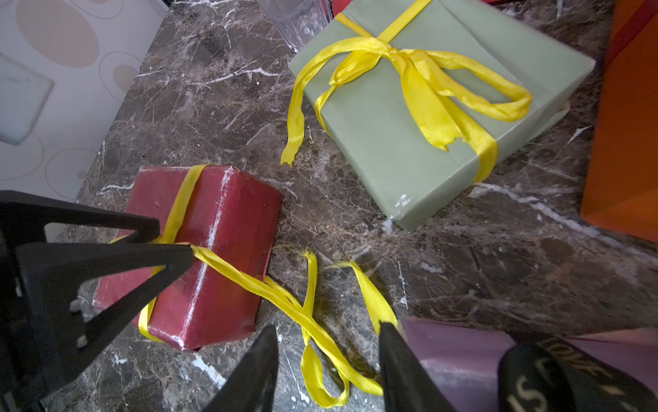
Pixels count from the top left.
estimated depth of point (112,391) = 27.5 cm.
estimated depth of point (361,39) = 16.8 cm.
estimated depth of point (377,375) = 17.7 cm.
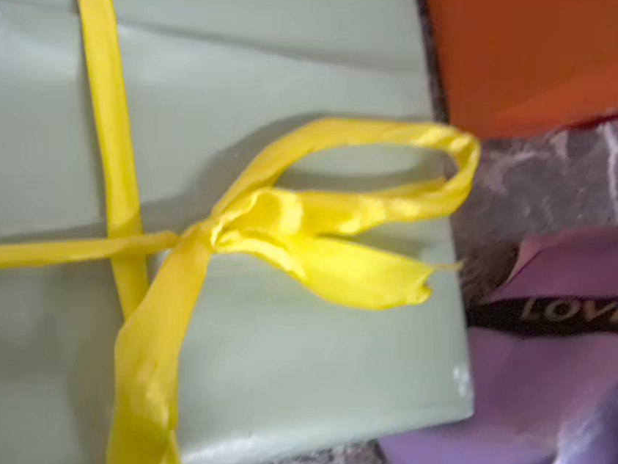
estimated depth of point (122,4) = 12.7 cm.
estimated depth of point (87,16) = 11.8 cm.
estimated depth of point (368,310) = 15.8 cm.
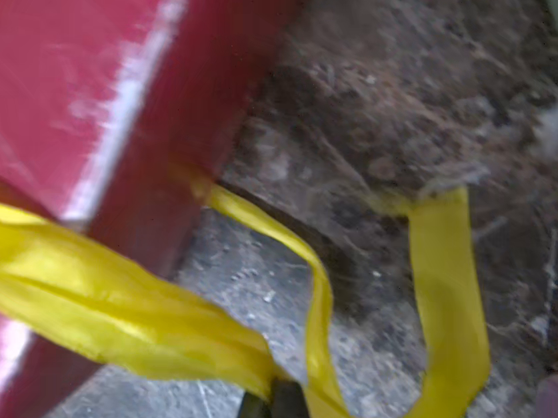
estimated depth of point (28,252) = 8.3 cm.
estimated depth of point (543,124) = 14.0 cm.
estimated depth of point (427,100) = 14.5 cm.
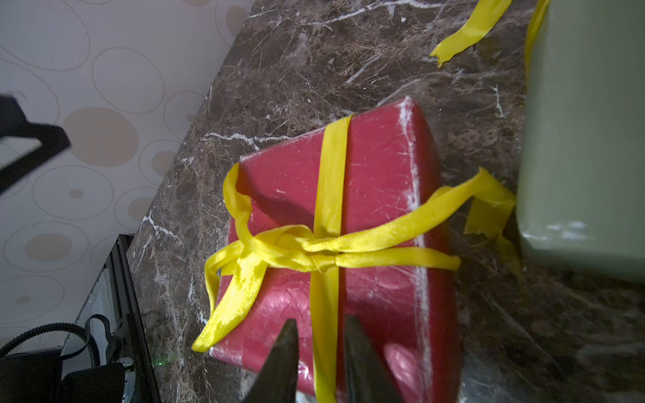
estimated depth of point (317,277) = 10.7 cm.
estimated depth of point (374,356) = 7.2 cm.
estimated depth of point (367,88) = 22.6 cm.
